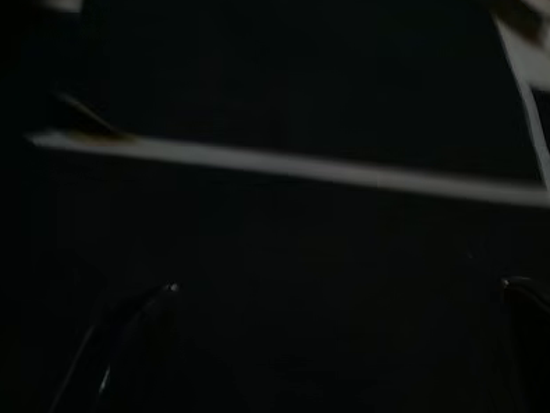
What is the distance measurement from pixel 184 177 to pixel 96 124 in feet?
0.59

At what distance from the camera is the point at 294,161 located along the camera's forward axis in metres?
1.05

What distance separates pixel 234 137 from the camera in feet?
3.42

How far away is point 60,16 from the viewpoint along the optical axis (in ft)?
3.60

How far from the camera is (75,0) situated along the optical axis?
3.703 feet

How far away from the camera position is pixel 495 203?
1.11m

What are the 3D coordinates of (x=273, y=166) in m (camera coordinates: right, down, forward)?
(-0.002, -0.072, 1.030)

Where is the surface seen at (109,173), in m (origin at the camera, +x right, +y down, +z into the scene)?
(-0.276, -0.055, 0.948)

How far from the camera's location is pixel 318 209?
1.00 m

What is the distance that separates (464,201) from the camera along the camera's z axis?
3.585ft

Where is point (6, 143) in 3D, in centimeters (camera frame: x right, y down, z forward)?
(-44.1, -10.4, 93.6)

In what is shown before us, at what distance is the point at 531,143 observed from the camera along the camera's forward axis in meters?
1.22

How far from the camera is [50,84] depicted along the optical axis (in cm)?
101.1
